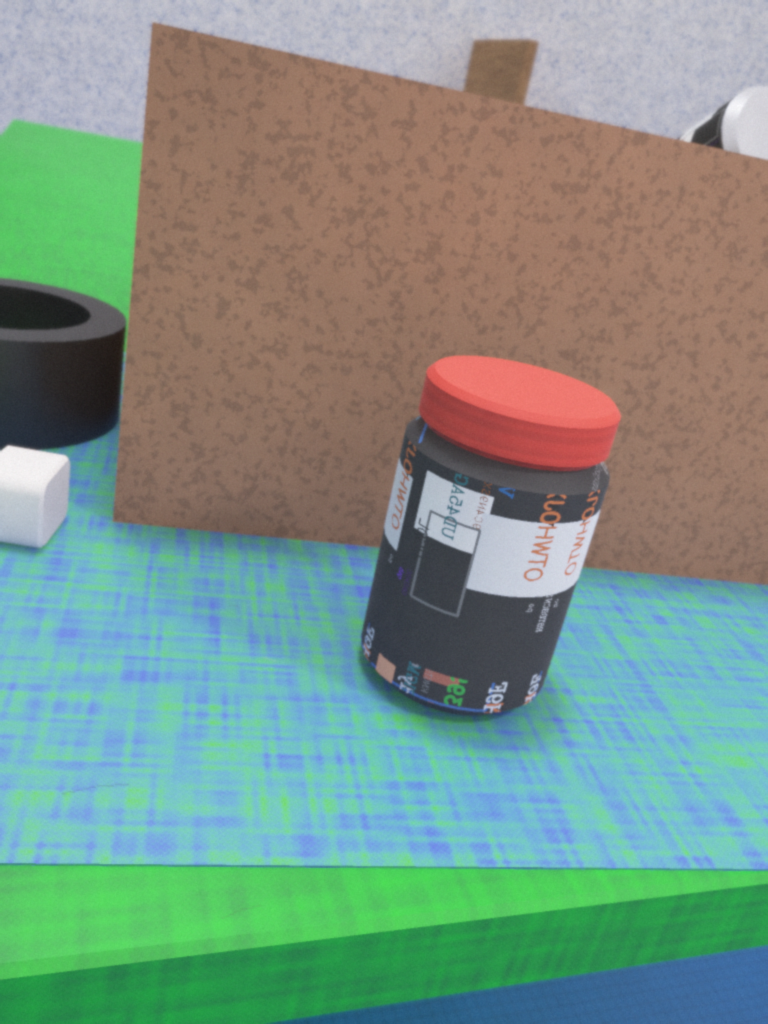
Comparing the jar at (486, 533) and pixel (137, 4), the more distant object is pixel (137, 4).
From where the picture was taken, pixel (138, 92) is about 3209 millimetres away.
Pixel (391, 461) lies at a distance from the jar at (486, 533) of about 113 millimetres.
